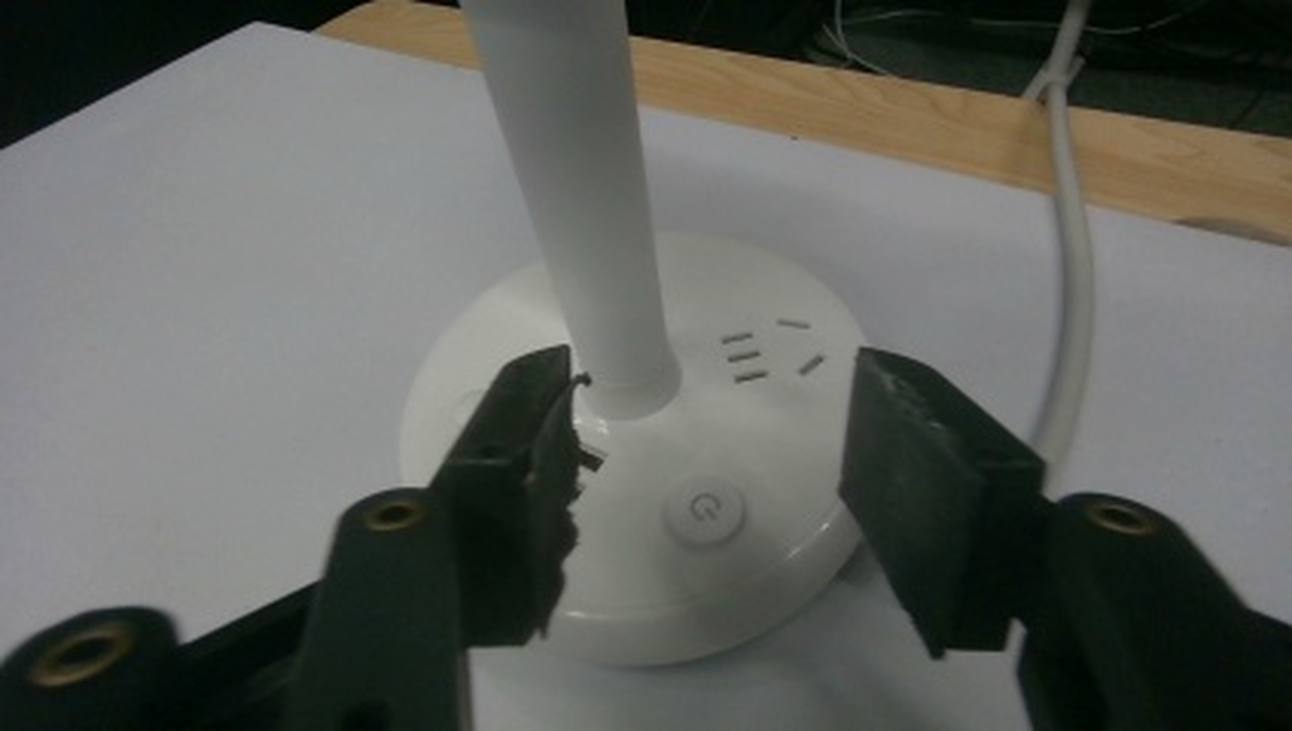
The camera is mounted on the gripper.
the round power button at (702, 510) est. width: 0.7 in.
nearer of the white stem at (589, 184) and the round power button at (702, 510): The white stem.
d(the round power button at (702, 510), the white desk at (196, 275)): 9.4 in.
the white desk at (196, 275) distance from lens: 10.4 in.
